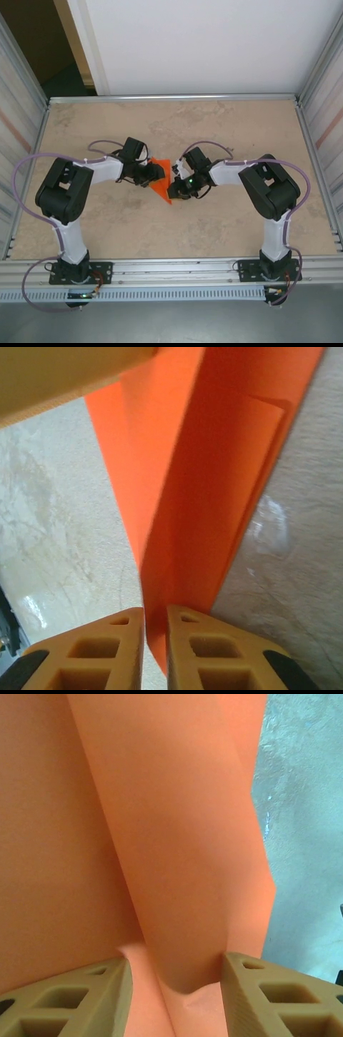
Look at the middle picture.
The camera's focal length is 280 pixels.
**Question:** How far are the fingers' ends from the paper seen at [213, 490]? Reply in plain English.
**Answer:** Distance from the claw tips to the paper seen at [213, 490] is estimated at 0.048 metres.

